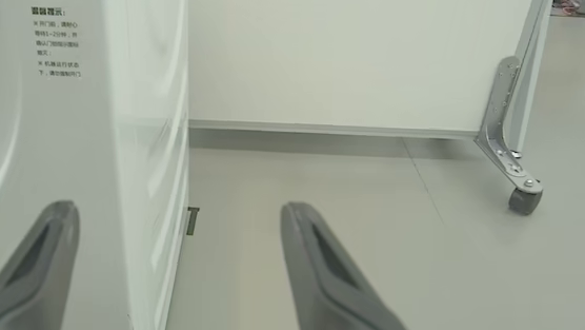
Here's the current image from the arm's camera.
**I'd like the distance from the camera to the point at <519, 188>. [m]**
1.069

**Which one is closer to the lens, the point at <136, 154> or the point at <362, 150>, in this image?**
point at <136, 154>

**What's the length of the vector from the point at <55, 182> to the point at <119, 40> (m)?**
0.117

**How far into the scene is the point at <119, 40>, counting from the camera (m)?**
0.342

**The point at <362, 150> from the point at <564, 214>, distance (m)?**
0.415

